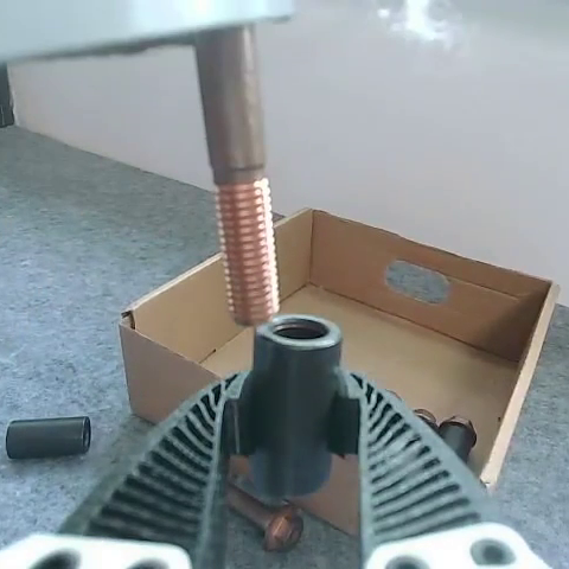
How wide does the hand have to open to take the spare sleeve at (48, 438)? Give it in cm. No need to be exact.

I'd say 2 centimeters.

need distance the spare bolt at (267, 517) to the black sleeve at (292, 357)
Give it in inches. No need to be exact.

roughly 6 inches

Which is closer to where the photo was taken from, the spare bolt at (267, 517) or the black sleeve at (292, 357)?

That's the black sleeve.

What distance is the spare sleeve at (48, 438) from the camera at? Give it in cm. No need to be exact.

25 centimeters, roughly.

